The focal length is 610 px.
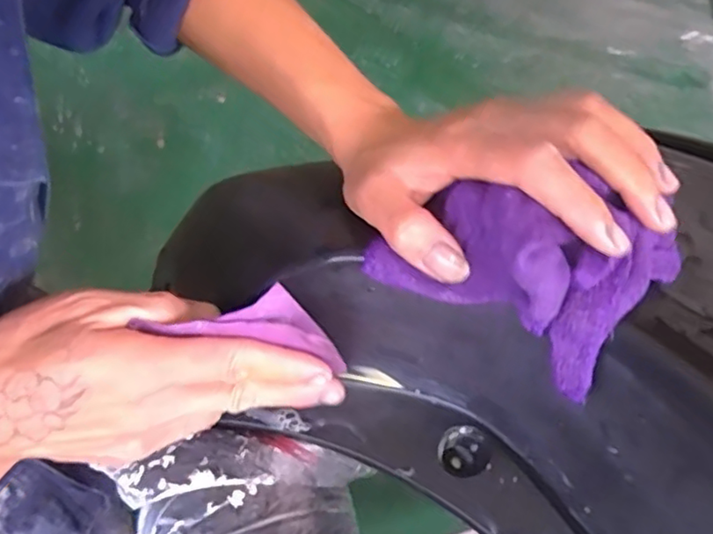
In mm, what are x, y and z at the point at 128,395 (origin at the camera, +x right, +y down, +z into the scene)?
(-101, 57, 270)

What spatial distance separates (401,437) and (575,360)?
112 millimetres

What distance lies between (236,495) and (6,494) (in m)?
0.192

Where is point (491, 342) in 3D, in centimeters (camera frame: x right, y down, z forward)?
(6.5, 3.6, 29.2)

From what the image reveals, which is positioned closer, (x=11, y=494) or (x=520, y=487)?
(x=520, y=487)

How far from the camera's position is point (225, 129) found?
2149 millimetres

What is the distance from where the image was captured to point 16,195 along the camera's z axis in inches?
11.10

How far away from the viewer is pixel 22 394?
0.862 feet

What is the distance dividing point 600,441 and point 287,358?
0.147 m

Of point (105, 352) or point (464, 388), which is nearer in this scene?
point (105, 352)

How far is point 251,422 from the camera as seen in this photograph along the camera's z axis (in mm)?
345

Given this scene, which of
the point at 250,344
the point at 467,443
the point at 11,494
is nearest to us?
the point at 250,344

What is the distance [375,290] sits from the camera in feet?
0.983

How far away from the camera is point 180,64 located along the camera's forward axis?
7.205 ft

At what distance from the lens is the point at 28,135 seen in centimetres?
24.4

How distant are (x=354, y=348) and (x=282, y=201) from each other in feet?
0.319

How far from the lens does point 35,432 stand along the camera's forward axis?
0.895 ft

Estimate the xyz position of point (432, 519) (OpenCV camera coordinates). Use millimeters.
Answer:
(142, 475, 1145)

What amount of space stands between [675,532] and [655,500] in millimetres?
13

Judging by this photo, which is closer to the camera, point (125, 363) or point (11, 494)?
point (125, 363)

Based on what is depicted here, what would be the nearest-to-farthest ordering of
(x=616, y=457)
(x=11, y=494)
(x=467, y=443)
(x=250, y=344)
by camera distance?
(x=616, y=457) → (x=250, y=344) → (x=467, y=443) → (x=11, y=494)

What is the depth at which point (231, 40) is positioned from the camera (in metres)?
0.362

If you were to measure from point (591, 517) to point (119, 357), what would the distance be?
22.4 cm
